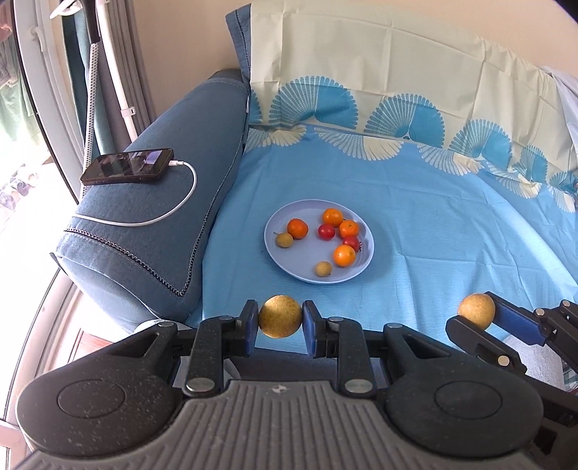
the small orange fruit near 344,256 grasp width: 3.7 cm
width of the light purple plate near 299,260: 19.3 cm
